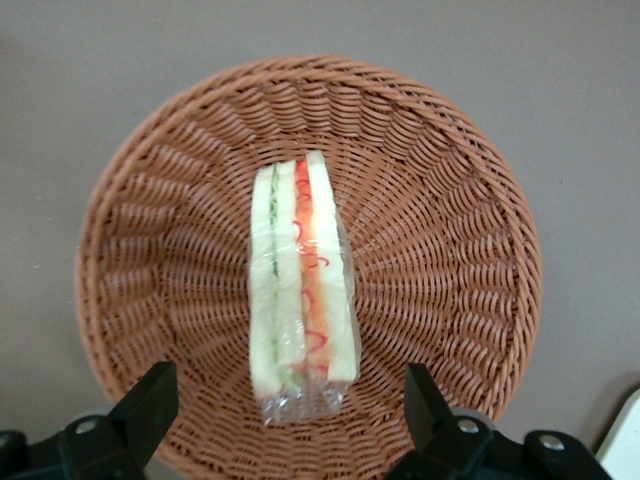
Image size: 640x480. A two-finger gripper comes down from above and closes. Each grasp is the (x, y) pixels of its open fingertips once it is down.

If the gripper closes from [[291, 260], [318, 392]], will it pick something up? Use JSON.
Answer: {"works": false, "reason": "finger_hits_object"}

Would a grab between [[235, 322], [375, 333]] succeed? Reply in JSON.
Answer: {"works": true}

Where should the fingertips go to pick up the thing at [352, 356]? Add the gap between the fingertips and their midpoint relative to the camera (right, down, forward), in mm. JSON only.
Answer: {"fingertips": [[227, 282], [371, 258]], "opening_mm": 76, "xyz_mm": [-13, 13, 203]}

